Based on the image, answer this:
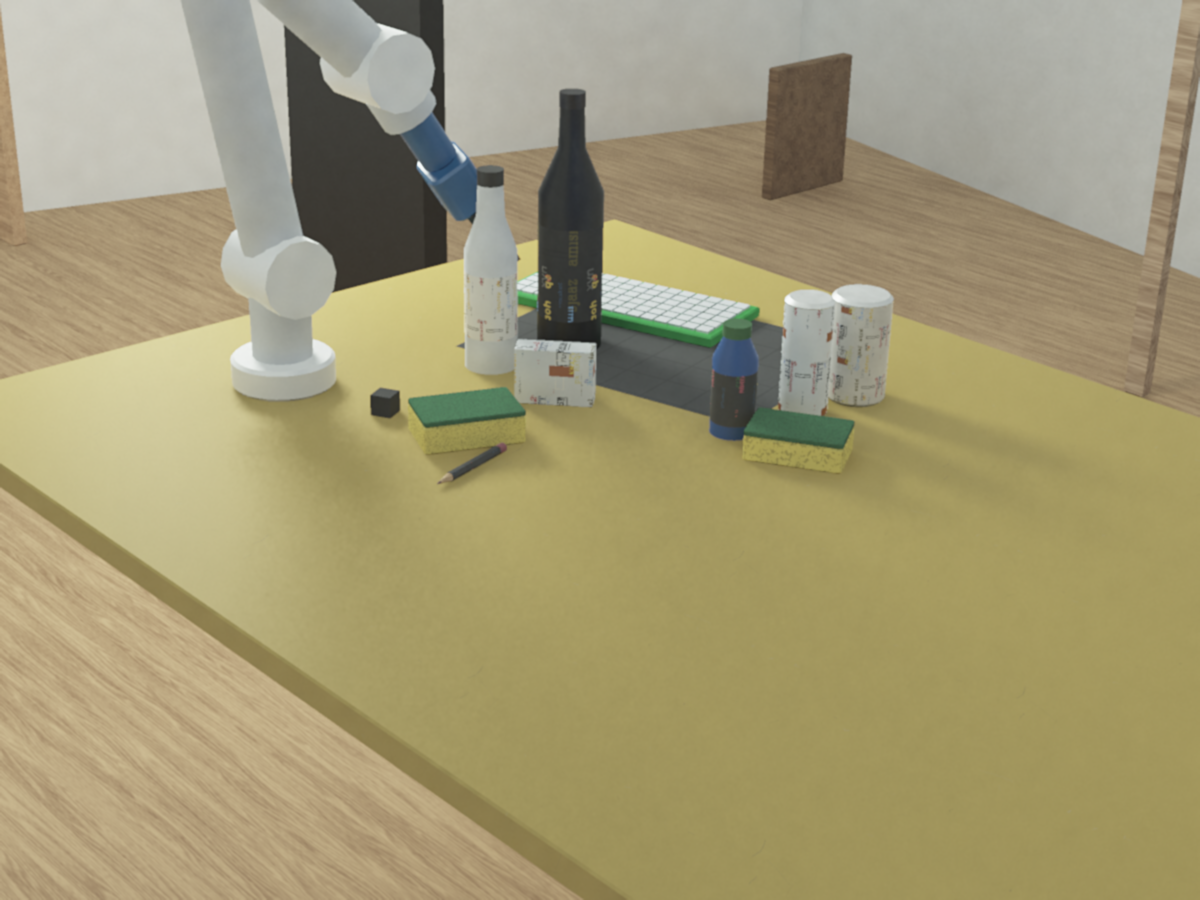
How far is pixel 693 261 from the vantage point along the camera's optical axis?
2.464m

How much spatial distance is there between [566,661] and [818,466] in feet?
1.488

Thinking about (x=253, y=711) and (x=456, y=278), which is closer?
(x=456, y=278)

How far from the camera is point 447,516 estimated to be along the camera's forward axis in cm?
175.4

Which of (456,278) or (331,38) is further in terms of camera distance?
(456,278)

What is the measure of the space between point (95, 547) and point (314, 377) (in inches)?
14.34

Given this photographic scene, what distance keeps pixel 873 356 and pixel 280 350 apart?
25.35 inches

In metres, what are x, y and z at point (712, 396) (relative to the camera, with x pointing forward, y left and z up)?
(1.925, -0.118, 0.056)

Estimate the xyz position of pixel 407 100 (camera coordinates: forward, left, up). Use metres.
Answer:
(2.003, 0.210, 0.381)

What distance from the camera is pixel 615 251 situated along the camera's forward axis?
249.6 cm

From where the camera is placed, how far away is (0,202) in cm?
485.2

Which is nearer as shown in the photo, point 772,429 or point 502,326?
point 772,429

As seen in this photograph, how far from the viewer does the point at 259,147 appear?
74.40 inches

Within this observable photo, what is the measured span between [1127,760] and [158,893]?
4.825ft

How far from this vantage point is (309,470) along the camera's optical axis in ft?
6.040

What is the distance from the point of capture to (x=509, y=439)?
1.903 m

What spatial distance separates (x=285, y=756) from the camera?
8.952 ft
